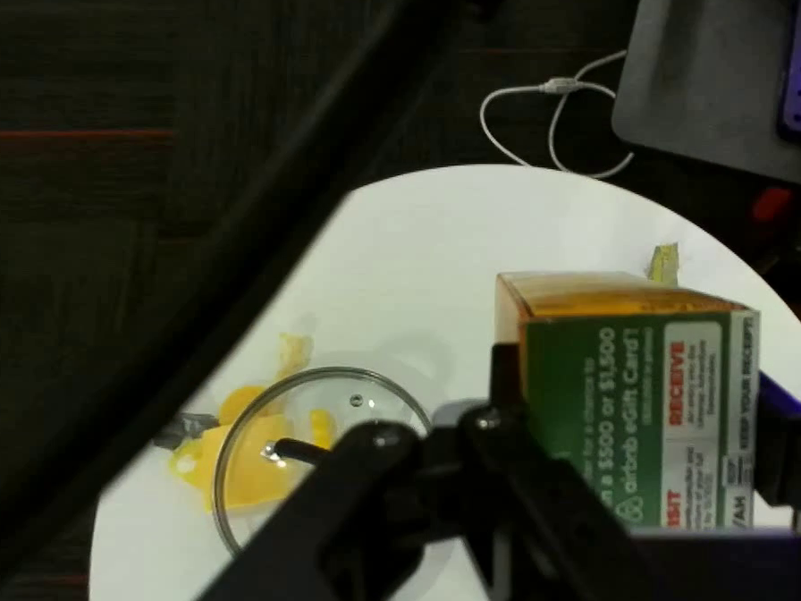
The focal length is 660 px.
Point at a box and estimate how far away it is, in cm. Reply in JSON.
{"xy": [636, 347], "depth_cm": 13.5}
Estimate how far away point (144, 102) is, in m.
1.44
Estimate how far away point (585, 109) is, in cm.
143.4
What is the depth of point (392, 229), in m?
0.57
